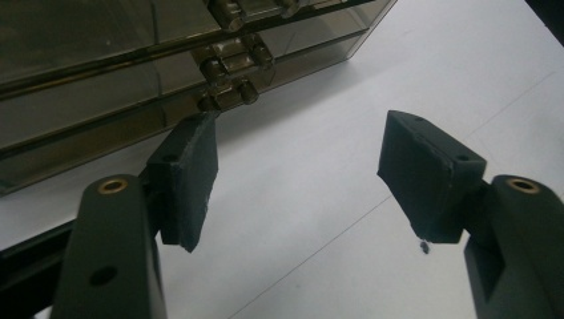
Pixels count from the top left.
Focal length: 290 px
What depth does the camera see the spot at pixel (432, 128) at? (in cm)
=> 9.6 centimeters.
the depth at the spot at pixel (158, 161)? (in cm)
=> 7.7 centimeters or so.
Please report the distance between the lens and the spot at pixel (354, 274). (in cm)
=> About 17.3 centimeters from the camera.
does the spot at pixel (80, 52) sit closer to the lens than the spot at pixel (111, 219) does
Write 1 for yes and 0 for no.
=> 0
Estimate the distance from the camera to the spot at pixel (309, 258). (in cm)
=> 16.7 centimeters or so.
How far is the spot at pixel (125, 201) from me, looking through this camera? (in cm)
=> Depth: 6.9 centimeters.
